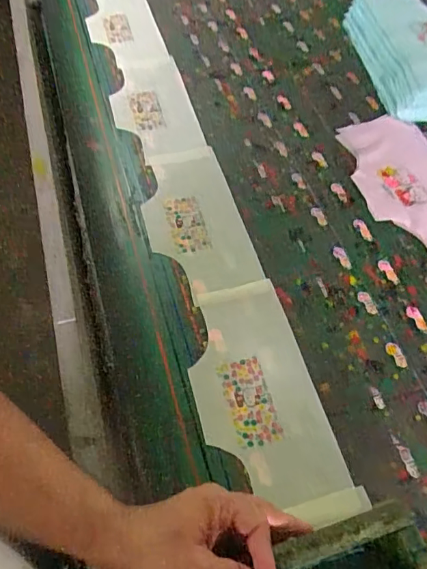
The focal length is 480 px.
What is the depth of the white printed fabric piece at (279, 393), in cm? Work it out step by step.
Opposite edges: (206, 292), (313, 527)
Physical size ≈ 29.2 cm
Size in pixels = sqrt((313 - 206)^2 + (527 - 292)^2) = 258 px
Distance = focal length * physical size / size in pixels = 480 * 29.2 / 258 = 54.3 cm
